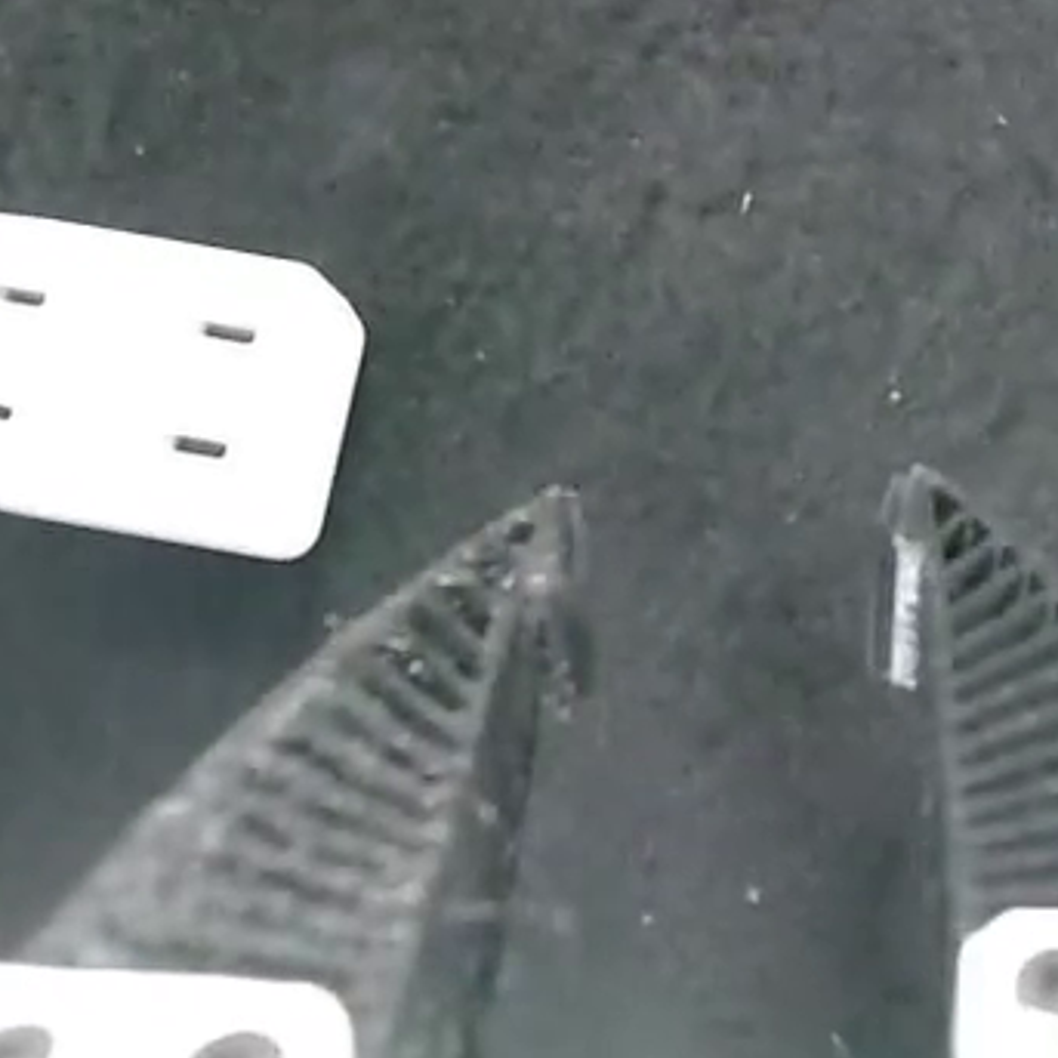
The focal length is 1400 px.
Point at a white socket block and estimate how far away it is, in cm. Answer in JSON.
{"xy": [78, 384], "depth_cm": 14.3}
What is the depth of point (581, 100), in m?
0.17
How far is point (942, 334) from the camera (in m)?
0.17
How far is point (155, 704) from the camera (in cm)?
15.3
